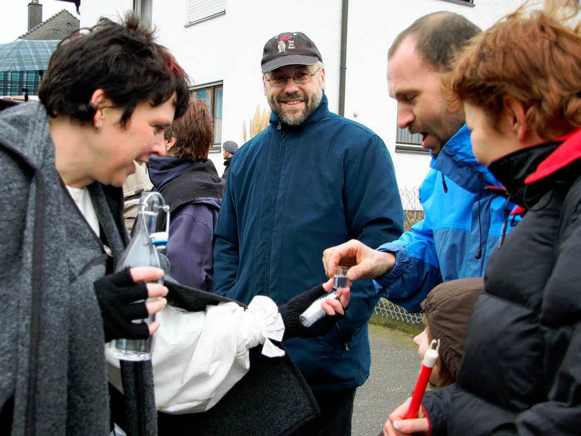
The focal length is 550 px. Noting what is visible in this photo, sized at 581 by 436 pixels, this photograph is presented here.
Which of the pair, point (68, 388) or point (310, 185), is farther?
point (310, 185)

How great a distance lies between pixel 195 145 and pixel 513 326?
274 centimetres

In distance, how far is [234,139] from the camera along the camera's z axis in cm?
1074

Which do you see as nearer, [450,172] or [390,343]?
[450,172]

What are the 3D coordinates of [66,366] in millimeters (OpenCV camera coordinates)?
(-554, 367, 1355)

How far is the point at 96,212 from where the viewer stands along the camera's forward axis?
181 centimetres

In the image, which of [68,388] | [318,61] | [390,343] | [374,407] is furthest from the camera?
[390,343]

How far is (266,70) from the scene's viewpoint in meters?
2.81

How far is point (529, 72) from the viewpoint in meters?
1.21

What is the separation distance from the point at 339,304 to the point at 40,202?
1.13 metres

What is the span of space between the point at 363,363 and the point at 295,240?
2.16 feet

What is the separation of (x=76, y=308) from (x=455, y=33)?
1.67 m

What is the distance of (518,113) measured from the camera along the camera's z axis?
126 cm

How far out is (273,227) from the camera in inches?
102

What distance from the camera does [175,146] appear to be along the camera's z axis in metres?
3.56

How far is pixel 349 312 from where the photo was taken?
7.80ft

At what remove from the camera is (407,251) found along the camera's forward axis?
7.19ft

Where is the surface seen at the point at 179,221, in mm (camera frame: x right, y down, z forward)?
(-671, 19, 3293)

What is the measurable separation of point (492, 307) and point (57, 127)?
4.20 ft

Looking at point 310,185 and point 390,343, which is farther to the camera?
point 390,343

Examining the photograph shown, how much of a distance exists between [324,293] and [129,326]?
90cm

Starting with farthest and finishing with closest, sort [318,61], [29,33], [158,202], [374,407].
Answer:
[29,33] > [374,407] > [318,61] > [158,202]

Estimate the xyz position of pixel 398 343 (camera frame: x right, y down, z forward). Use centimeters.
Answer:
(118, 137, 598)
